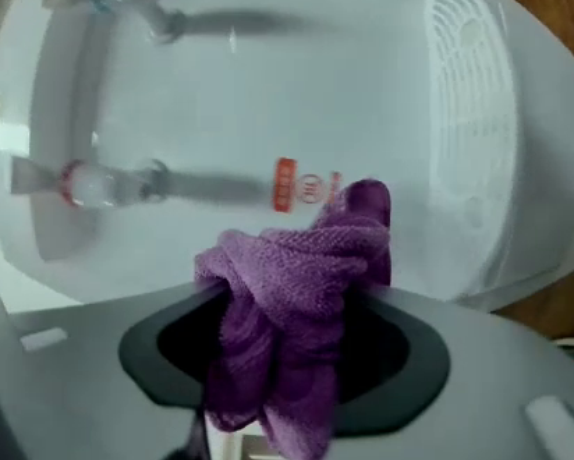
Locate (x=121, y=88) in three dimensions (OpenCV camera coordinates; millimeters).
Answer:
(-109, -84, 93)

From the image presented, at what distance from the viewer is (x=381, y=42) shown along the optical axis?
0.092 meters

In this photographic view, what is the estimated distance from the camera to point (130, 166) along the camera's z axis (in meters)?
0.110

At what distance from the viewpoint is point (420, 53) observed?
0.094 metres

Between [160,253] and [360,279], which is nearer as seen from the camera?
[360,279]

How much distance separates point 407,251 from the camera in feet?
0.457

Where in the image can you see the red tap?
(101,186)

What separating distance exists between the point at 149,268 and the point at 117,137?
3.53 inches

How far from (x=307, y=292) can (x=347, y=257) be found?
21mm

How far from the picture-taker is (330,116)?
10.8 centimetres

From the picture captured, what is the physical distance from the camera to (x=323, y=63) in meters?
0.097

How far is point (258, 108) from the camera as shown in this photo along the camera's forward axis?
104 mm

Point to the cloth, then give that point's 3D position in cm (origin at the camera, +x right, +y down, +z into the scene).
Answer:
(291, 283), at (0.2, 2.1, 8.4)

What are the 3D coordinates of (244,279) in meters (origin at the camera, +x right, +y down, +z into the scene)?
(-0.018, 0.022, 0.092)

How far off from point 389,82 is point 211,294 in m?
0.153

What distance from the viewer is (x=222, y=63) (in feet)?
0.307

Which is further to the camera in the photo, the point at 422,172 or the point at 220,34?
the point at 422,172

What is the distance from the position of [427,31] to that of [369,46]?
0.173ft
